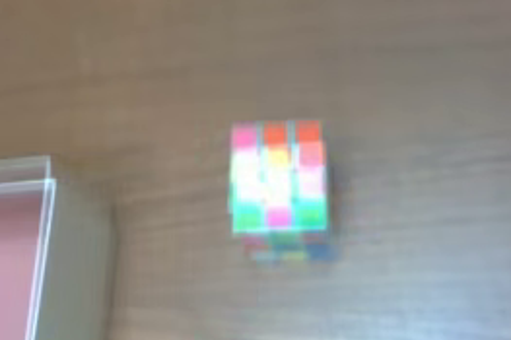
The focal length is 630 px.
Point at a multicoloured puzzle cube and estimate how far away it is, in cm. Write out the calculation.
Pixel: (278, 175)
Endpoints: (229, 194), (328, 189)
Span in pixels = sqrt((328 - 229)**2 + (194 - 189)**2) = 99 px
True span ~ 5.8 cm
Depth = focal length * true span / span in pixels = 630 * 5.8 / 99 = 36.9 cm
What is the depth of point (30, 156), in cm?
52.0
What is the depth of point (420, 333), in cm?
36.5
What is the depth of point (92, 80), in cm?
53.2
